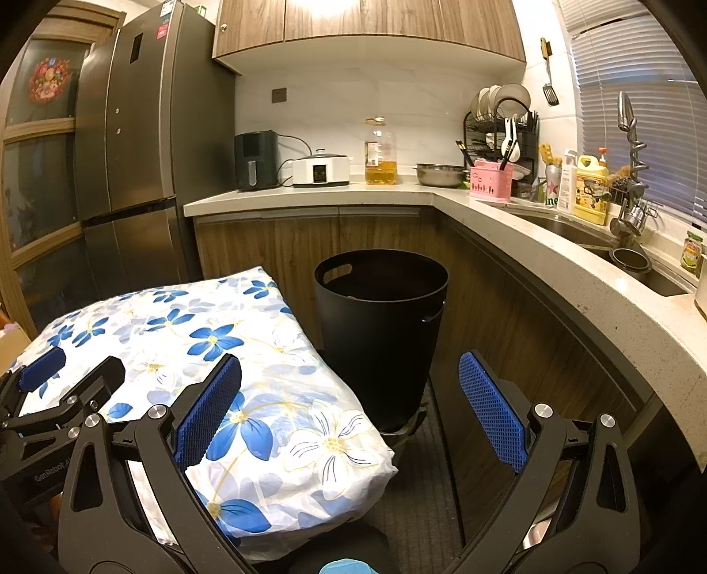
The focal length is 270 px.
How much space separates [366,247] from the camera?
1002 mm

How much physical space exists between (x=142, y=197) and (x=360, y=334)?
101.6 cm

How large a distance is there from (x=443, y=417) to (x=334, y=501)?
2.500ft

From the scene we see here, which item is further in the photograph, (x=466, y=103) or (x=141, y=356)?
(x=466, y=103)

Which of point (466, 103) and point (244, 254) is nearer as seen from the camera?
point (244, 254)

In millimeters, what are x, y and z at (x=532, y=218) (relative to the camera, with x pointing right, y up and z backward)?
(631, 215, -756)

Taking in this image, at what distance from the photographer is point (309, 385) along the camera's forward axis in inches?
11.95

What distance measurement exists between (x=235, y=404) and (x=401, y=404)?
307 millimetres

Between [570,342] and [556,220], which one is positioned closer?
[570,342]

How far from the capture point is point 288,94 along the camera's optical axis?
122.4cm

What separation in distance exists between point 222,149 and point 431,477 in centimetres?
172.9

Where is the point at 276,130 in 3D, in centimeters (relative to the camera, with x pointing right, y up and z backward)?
(-41.5, 85.1, -130.7)

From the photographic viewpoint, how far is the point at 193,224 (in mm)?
1002

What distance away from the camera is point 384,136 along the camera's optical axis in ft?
3.705

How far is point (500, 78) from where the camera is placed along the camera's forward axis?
1.056 meters

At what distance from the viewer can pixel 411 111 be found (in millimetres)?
1254

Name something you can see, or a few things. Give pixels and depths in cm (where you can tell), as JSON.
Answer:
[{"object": "L-shaped counter", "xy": [507, 220]}, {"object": "black round trash bin", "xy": [379, 326], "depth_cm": 36.1}, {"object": "dark fridge", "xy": [132, 154]}, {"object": "air fryer", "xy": [256, 159], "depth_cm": 115.2}, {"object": "narrow floor strip", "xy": [410, 485], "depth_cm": 66.9}]

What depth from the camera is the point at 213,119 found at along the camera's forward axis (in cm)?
104.8
